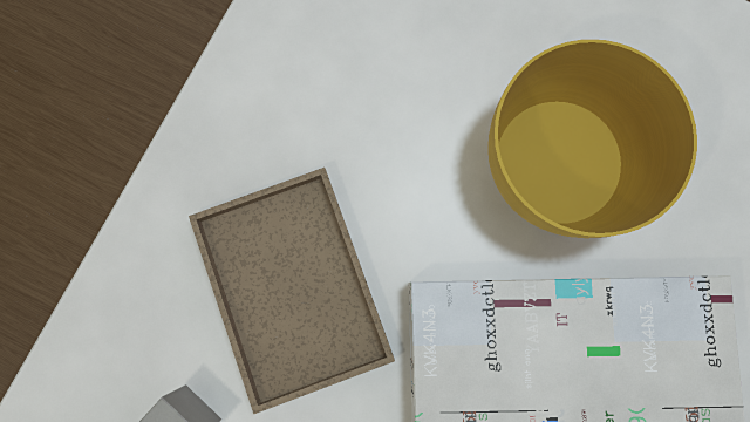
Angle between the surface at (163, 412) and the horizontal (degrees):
1
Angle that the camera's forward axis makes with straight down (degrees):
8
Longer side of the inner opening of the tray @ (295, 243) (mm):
128
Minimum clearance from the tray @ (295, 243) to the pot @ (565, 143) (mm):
101
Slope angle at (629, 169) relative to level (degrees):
70
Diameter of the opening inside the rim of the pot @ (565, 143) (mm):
114
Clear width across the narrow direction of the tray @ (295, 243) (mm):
88
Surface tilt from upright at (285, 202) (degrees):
90
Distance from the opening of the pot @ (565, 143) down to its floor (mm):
71
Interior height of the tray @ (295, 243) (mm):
12
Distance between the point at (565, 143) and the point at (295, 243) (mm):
201
